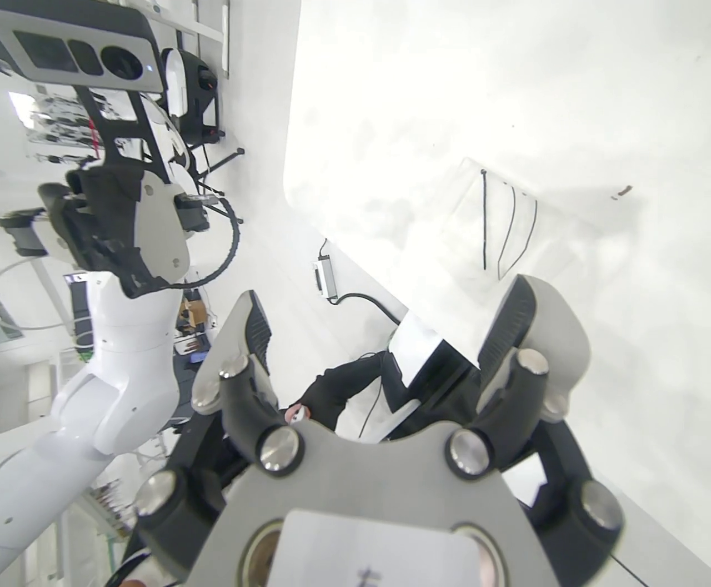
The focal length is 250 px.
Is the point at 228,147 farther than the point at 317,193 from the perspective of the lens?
Yes

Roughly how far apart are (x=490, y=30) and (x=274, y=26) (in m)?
2.00

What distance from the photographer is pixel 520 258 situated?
232mm

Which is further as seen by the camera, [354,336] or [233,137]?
[233,137]

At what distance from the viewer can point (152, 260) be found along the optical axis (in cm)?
13.2

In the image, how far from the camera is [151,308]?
30.3 cm

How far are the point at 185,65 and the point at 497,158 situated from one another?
9.506 ft

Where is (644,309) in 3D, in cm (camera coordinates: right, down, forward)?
(19.8, 2.6, 18.3)

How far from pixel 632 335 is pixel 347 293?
1363 millimetres

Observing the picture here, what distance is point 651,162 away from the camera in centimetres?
16.7

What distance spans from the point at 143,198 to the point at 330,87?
0.33 metres

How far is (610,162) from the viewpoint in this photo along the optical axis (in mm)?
181

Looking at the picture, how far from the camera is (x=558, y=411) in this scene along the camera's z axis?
0.07 meters

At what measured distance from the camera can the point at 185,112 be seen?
2119 millimetres

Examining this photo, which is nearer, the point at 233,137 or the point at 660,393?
the point at 660,393

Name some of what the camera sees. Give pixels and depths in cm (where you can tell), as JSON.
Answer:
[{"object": "clear tray", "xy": [462, 165]}, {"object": "table", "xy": [445, 83], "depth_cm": 24.9}]

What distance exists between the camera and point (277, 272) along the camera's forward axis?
213.1 cm

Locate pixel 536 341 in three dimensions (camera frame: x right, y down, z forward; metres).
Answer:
(0.048, 0.020, 0.074)
